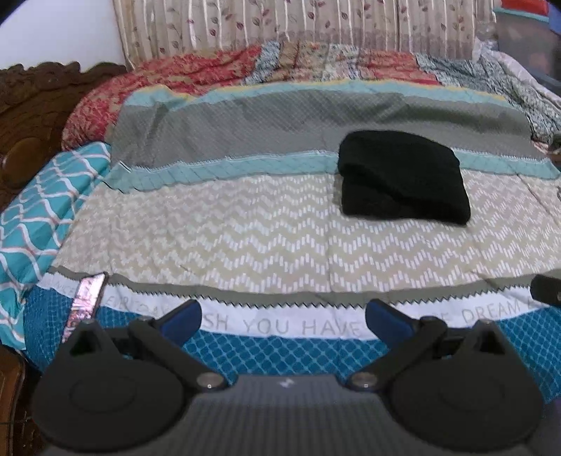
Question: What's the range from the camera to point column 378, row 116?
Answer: 59.6 cm

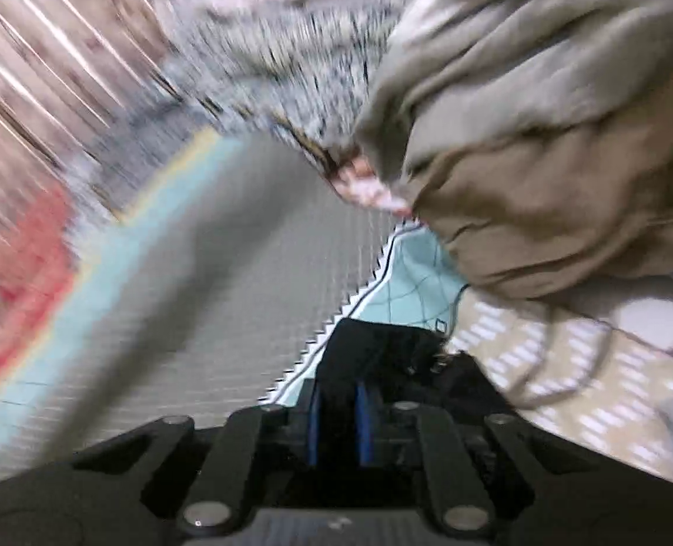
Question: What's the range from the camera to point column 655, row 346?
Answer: 16.3 cm

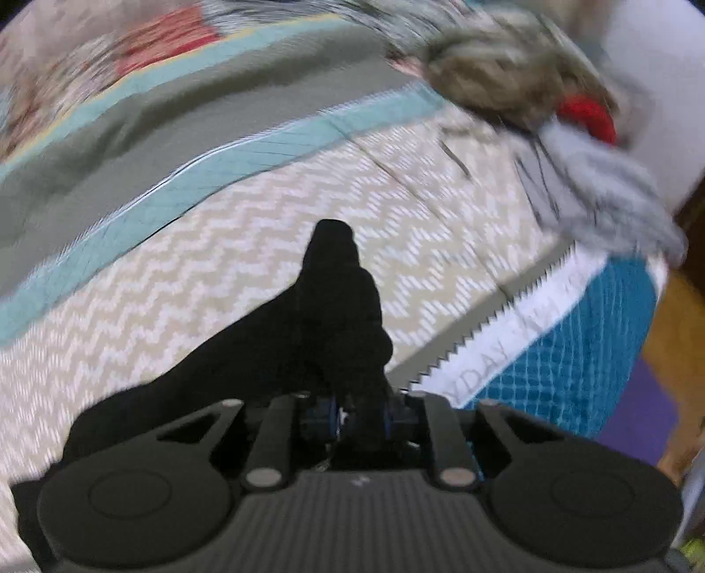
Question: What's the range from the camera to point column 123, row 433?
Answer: 17.5 cm

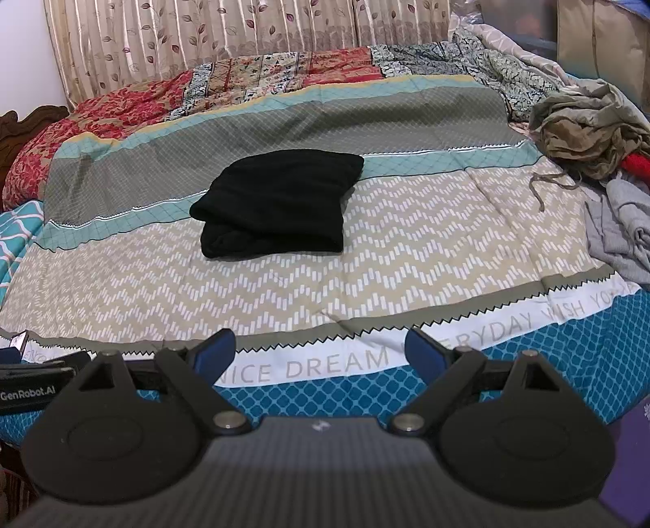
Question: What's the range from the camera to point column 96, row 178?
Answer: 66.1 cm

